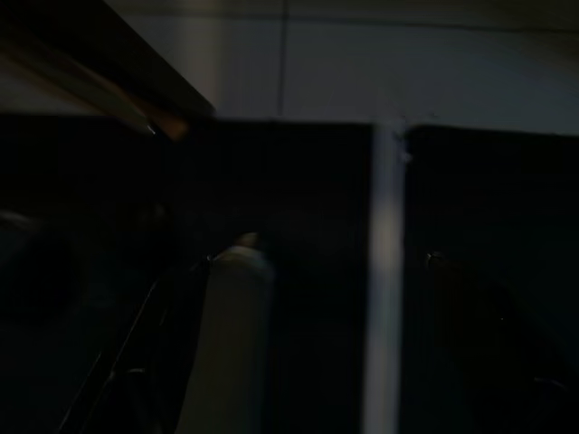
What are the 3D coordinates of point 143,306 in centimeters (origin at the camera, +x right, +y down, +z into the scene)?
(-3.3, 2.1, 8.3)

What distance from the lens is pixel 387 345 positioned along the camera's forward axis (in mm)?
630

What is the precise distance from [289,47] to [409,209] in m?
0.378

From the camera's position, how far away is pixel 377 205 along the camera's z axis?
64.6cm

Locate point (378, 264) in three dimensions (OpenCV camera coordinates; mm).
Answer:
(156, 89, 640)

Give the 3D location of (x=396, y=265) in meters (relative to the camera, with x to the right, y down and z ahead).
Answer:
(0.188, 0.091, 0.639)

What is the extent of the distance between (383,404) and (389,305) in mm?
168

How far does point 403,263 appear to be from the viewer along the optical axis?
63.8cm

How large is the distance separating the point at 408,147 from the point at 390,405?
448 millimetres

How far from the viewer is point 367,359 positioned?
2.064ft

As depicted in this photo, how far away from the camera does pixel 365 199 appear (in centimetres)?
64.8

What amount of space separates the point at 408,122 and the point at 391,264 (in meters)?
0.262

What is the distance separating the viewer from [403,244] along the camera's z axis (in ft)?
2.098

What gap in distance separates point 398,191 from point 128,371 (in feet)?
2.049

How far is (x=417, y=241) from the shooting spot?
2.101ft

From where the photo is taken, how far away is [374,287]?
0.638 metres

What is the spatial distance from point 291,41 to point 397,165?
31.0 cm

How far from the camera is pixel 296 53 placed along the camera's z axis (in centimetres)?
69.1
